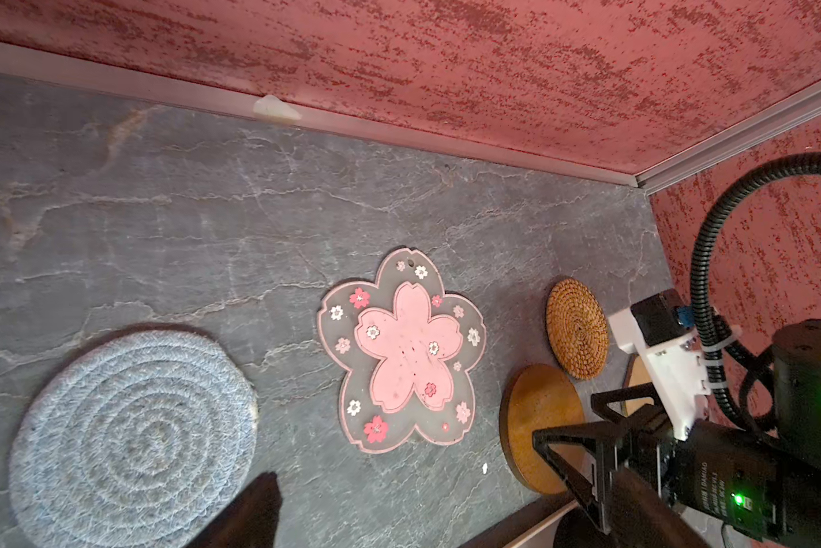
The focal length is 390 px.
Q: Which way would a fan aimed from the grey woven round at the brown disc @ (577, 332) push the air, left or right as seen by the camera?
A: right
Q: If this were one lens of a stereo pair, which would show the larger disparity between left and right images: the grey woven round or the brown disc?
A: the grey woven round
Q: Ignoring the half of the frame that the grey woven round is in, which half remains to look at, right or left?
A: right
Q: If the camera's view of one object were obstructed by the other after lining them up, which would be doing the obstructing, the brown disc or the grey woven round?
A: the grey woven round
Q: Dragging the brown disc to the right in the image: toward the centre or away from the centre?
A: away from the centre
